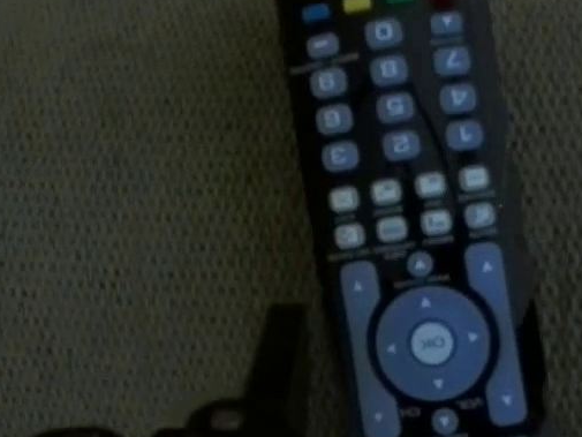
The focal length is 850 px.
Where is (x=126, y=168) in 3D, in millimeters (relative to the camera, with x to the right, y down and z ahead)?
(-43, -13, 232)

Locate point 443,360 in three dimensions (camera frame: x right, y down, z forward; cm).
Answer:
(3.4, 3.1, 18.5)

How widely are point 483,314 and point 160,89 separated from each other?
11.0 cm

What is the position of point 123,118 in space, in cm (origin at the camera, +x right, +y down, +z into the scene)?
(-4.5, -2.7, 23.6)

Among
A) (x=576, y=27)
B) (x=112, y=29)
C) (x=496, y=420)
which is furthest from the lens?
(x=112, y=29)

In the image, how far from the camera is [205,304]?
0.222 meters

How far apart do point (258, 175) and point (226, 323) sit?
0.039 m

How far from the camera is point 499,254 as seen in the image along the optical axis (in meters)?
0.184

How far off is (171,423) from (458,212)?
0.317 ft

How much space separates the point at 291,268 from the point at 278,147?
0.032m

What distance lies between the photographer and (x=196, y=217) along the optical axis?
0.225 m

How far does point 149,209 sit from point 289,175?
0.127 feet

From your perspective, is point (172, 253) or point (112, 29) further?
point (112, 29)

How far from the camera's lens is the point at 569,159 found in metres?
0.209

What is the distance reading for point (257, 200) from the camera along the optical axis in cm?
22.1

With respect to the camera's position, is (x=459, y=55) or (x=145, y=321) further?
(x=145, y=321)

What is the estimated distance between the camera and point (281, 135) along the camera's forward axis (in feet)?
0.732

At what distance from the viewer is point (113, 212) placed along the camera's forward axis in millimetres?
230

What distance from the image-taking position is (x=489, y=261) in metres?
0.184

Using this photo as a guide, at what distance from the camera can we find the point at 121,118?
0.236 m

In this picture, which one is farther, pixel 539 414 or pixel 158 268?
pixel 158 268

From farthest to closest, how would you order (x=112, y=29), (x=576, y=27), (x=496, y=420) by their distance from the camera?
1. (x=112, y=29)
2. (x=576, y=27)
3. (x=496, y=420)

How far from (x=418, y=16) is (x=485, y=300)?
6.7cm
